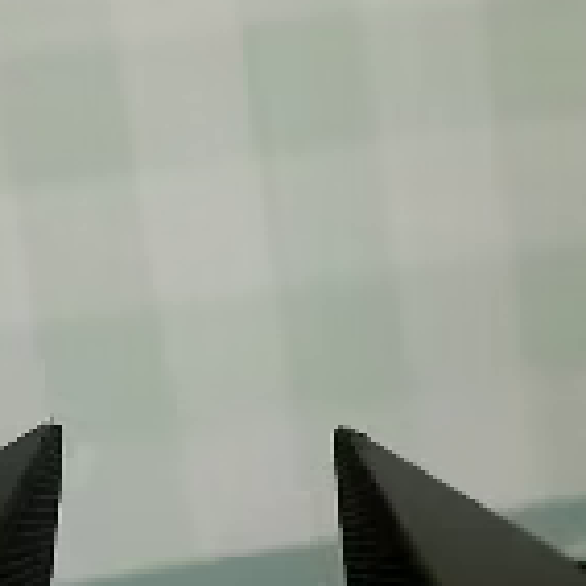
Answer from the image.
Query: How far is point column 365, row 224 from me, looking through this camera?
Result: Approximately 316 mm.
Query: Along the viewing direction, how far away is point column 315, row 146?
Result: Approximately 312 mm.
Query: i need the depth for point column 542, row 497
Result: Approximately 330 mm.
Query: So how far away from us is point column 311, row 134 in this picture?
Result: Approximately 311 mm.
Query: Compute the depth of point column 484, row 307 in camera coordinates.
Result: Approximately 324 mm.
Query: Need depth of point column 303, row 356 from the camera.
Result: Approximately 315 mm.
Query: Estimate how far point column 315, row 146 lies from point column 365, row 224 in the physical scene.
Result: Approximately 29 mm.
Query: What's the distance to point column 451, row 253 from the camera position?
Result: Approximately 321 mm.
